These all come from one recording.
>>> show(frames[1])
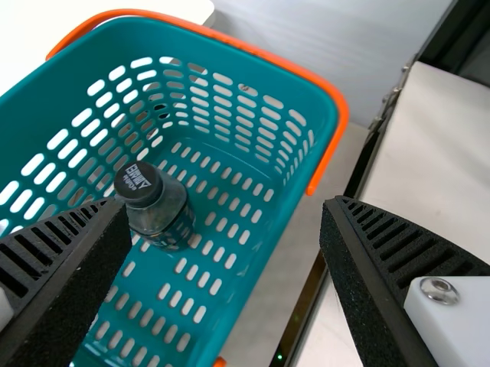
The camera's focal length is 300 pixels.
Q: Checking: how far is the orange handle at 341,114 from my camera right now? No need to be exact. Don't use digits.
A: Two hundred fifty-three millimetres.
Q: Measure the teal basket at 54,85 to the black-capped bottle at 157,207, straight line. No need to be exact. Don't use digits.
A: One hundred fifty millimetres.
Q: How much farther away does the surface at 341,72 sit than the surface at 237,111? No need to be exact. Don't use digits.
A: Two hundred fifty-three millimetres.
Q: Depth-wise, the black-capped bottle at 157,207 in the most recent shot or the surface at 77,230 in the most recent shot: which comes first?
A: The surface at 77,230 in the most recent shot.
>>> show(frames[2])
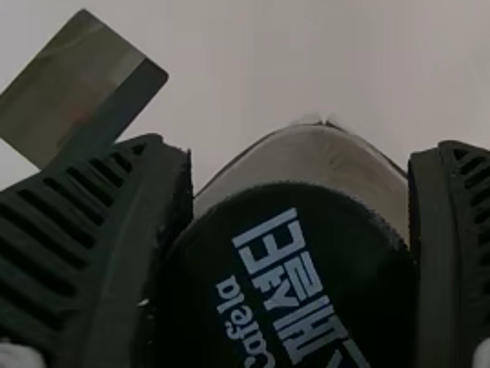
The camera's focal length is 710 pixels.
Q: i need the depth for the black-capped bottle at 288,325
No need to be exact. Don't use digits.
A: One hundred two millimetres.
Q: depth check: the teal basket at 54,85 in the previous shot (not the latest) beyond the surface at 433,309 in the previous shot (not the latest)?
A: Yep.
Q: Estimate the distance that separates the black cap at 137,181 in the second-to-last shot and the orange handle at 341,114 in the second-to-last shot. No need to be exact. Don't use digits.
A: One hundred eighty-four millimetres.
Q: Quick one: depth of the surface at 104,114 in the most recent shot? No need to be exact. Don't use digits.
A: Three hundred one millimetres.
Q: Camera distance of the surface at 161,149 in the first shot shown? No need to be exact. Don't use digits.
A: Four hundred fifty-nine millimetres.
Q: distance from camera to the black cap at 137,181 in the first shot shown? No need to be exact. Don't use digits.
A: Two hundred fifty-nine millimetres.
